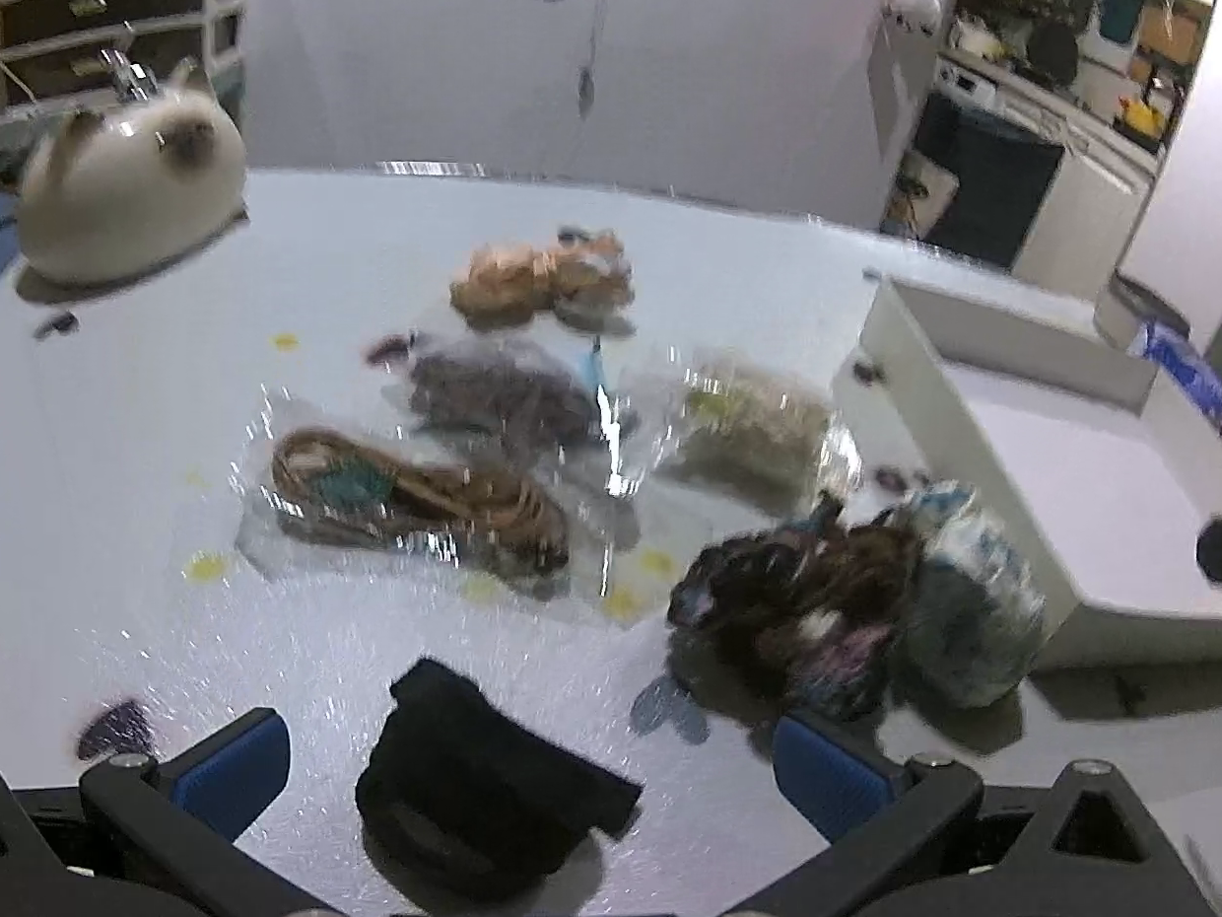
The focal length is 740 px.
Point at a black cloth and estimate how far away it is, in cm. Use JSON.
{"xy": [464, 797], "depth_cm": 19.2}
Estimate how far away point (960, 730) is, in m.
0.256
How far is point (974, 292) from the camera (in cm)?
56.2
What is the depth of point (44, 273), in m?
0.385
